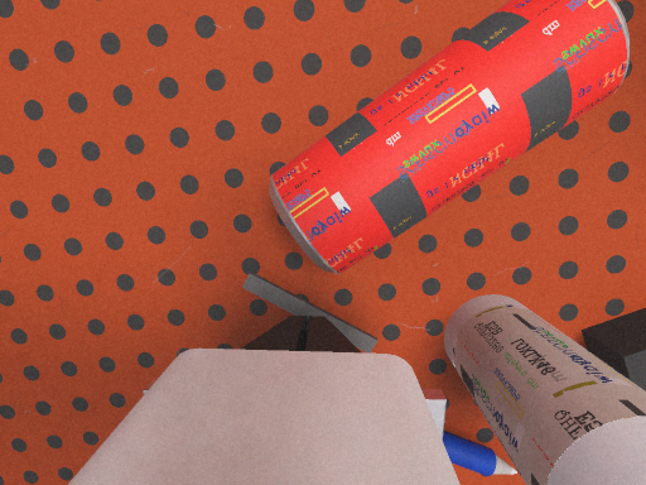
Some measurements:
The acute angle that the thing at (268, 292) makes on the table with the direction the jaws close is 28°.
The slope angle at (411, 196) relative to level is 27°.
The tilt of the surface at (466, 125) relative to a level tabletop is 3°.
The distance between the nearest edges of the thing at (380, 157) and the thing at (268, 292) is 3.2 centimeters.
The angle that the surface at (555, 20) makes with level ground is 23°.
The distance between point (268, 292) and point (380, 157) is 9.9 centimeters.
